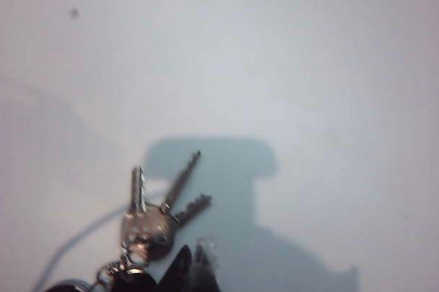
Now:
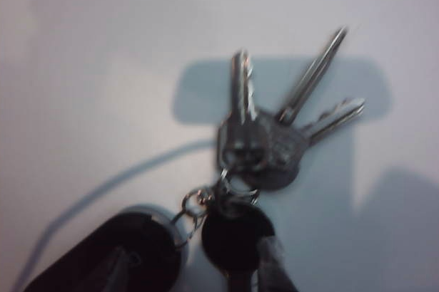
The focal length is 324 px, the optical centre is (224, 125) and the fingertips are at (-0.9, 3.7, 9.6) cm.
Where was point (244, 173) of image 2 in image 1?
[139, 250]
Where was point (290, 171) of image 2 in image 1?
[168, 246]
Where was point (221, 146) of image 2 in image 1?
[123, 232]
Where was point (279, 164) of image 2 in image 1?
[160, 241]
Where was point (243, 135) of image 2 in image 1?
[137, 224]
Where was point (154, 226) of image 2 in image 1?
out of view
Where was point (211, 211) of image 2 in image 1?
[116, 279]
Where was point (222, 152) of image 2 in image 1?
[123, 236]
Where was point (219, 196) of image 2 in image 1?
[122, 268]
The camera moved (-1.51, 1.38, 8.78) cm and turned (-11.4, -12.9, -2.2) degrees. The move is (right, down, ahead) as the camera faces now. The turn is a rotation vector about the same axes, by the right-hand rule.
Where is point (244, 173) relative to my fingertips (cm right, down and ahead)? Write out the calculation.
In image 1: (139, 250)
Lens distortion: small
Corrected for the turn = (139, 250) rotated by (11.4, 12.9, 2.2) degrees = (213, 176)
Shift in x = 213 - 244 = -31 px
Pixels from centre = 213 - 224 = -11 px
Depth = (focal length · move right - pixels from centre · move ahead) / shift = (324 · (-1.51) - (-11) · 8.78) / (-31) = (-489.24 - (-96.58)) / (-31) = -392.66 / (-31) = 12.7 cm
Right of the camera = (x - centre x) · depth / focal length = (244 - 224) · 12.7 / 324 = 0.8 cm
Down from the camera = (y - centre y) · depth / focal length = (173 - 125) · 12.7 / 324 = 1.9 cm
From the fingertips = (right, down, depth) - fingertips = (0.8, 1.9, 12.7) - (-0.9, 3.7, 9.6) = (1.7, -1.8, 3.1) cm
Would closing now pinch that exact spot? no
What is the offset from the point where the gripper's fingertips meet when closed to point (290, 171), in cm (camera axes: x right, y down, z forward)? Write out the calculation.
In image 1: (168, 246)
Lens distortion: small
Corrected for the turn = (168, 246) rotated by (11.4, 12.9, 2.2) degrees = (240, 175)
Shift in x = 240 - 290 = -50 px
Pixels from centre = 240 - 224 = 16 px
Depth = (focal length · move right - pixels from centre · move ahead) / shift = (324 · (-1.51) - 16 · 8.78) / (-50) = (-489.24 - 140.48) / (-50) = -629.72 / (-50) = 12.6 cm
Right of the camera = (x - centre x) · depth / focal length = (290 - 224) · 12.6 / 324 = 2.6 cm
Down from the camera = (y - centre y) · depth / focal length = (171 - 125) · 12.6 / 324 = 1.8 cm
From the fingertips = (right, down, depth) - fingertips = (2.6, 1.8, 12.6) - (-0.9, 3.7, 9.6) = (3.5, -1.9, 3.0) cm
Would closing now pinch that exact spot? no
